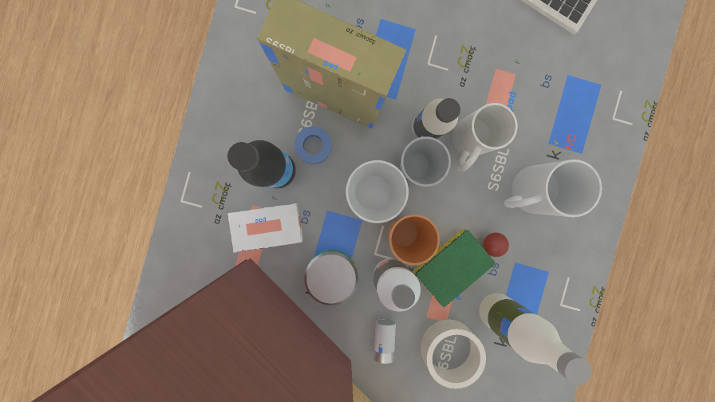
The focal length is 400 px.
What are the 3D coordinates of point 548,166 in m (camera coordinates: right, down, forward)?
(0.280, -0.051, 0.579)

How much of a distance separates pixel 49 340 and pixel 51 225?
1.363ft

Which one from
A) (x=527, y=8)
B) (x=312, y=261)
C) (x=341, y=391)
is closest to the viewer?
(x=341, y=391)

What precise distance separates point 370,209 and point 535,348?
30.7 centimetres

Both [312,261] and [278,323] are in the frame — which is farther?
[312,261]

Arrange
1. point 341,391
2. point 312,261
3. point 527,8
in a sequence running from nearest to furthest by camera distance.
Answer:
1. point 341,391
2. point 312,261
3. point 527,8

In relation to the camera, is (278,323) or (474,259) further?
(474,259)

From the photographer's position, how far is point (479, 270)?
636 mm

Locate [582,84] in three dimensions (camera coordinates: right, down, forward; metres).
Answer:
(0.380, -0.197, 0.667)

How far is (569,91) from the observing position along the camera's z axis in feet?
2.187

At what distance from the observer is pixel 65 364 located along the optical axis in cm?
143.1

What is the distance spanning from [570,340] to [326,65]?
60.3cm

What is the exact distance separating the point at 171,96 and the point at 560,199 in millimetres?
1330

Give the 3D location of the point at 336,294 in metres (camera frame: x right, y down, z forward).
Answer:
(-0.033, 0.147, 0.621)

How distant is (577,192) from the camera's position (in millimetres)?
610

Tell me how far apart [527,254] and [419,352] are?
24.5 centimetres

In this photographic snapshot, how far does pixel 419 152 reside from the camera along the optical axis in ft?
2.139

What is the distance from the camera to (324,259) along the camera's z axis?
0.619m

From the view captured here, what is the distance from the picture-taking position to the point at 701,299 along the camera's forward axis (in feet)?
4.986

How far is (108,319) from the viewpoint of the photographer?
1.434 m

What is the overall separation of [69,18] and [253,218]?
135.3cm

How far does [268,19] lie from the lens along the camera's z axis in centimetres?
43.3
